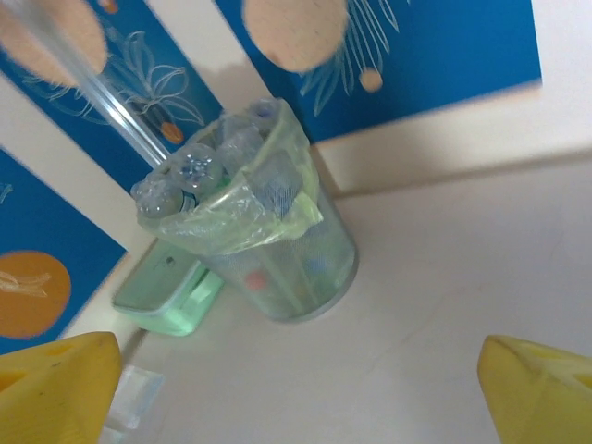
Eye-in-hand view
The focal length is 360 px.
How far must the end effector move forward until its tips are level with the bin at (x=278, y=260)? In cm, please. roughly 35.5 cm
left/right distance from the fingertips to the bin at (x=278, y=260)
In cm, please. left: 2.6 cm
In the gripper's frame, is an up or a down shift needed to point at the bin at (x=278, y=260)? down
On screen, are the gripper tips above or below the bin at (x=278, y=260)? below
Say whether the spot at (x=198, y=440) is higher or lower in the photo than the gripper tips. lower
